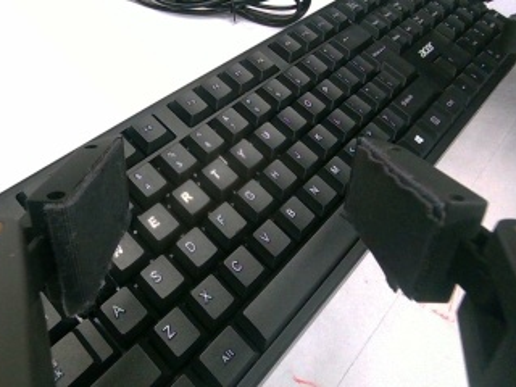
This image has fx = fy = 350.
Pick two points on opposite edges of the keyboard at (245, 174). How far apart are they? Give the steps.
Actual size ≈ 12.8 cm
Edge pixels: (155, 104), (357, 262)
Apparent size = sqrt((357 - 155)^2 + (262 - 104)^2) = 256 px
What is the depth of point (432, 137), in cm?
20.6
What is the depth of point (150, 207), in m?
0.155
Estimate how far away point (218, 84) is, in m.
0.193
